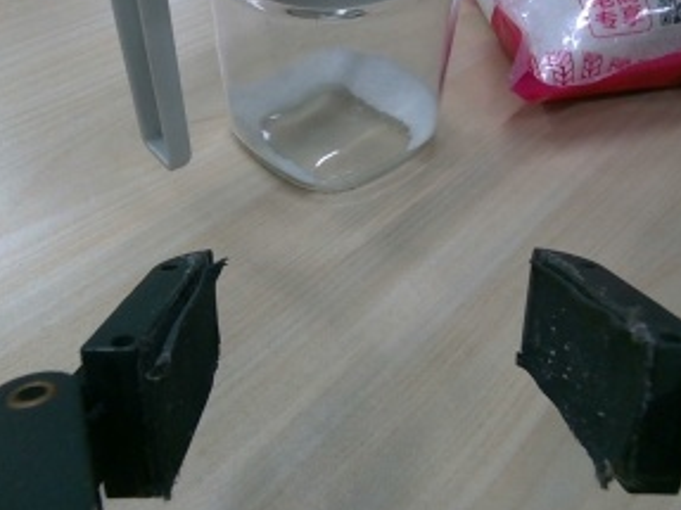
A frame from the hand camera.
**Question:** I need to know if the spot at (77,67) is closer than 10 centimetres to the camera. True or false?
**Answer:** false

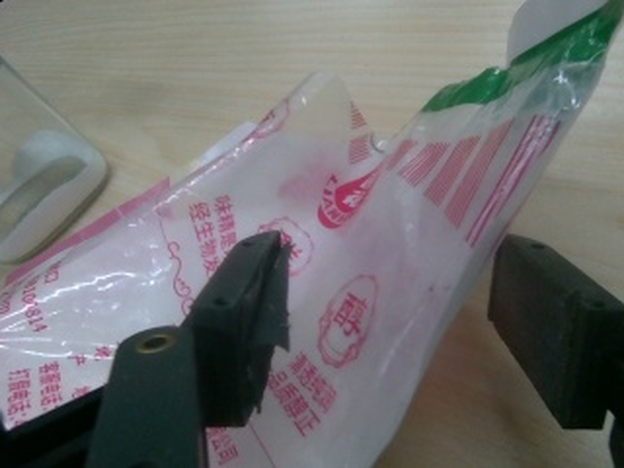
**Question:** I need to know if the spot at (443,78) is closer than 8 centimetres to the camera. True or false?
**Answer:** false

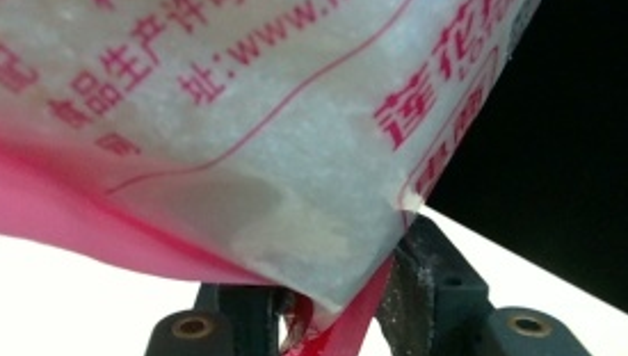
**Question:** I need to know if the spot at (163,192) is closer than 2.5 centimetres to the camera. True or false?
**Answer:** false

